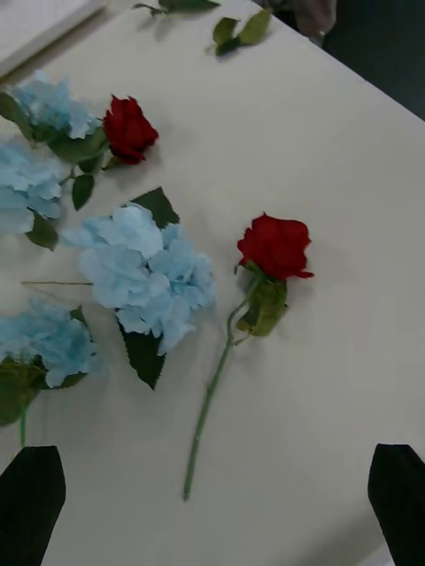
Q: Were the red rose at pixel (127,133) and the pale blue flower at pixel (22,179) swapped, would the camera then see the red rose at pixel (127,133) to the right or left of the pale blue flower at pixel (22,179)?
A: left
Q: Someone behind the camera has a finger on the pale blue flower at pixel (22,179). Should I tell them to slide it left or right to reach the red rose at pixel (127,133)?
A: right
